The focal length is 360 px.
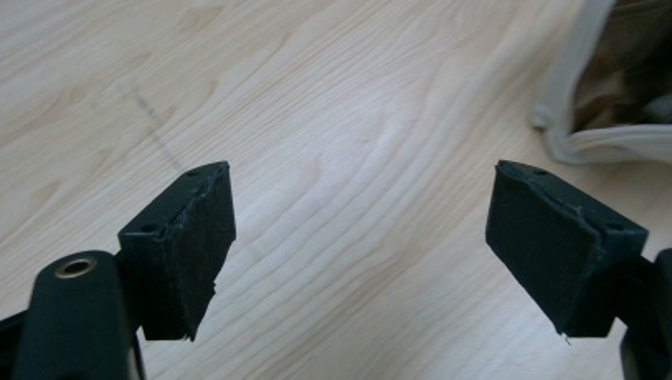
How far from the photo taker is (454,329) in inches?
6.73

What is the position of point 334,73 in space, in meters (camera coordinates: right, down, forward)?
(-0.001, -0.079, 0.244)

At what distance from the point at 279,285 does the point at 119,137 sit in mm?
145

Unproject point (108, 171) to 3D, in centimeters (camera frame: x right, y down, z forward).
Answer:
(-14.0, -1.2, 21.8)

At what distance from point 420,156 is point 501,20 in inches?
5.22

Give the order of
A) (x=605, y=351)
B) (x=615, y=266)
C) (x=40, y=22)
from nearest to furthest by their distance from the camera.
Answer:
1. (x=615, y=266)
2. (x=605, y=351)
3. (x=40, y=22)

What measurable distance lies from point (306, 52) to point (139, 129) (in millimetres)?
124

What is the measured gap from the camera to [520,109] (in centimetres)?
22.4

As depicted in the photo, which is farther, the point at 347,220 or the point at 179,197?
the point at 347,220

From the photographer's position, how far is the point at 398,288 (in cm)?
18.1

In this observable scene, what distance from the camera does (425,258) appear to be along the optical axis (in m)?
0.186

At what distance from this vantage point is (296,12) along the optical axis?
27.2 cm

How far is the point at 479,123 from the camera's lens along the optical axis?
221 mm

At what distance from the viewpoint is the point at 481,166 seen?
0.208 meters

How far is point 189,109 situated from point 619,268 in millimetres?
236

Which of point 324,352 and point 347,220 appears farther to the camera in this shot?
point 347,220

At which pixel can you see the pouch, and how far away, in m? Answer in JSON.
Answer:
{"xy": [615, 95], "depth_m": 0.187}

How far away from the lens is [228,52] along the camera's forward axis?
10.11 inches
